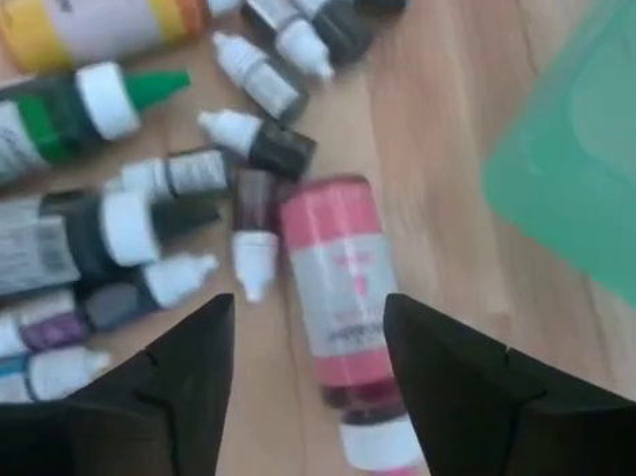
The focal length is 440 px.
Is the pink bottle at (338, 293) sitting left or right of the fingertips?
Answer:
right
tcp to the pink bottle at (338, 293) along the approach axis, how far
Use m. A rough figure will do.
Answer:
0.03 meters
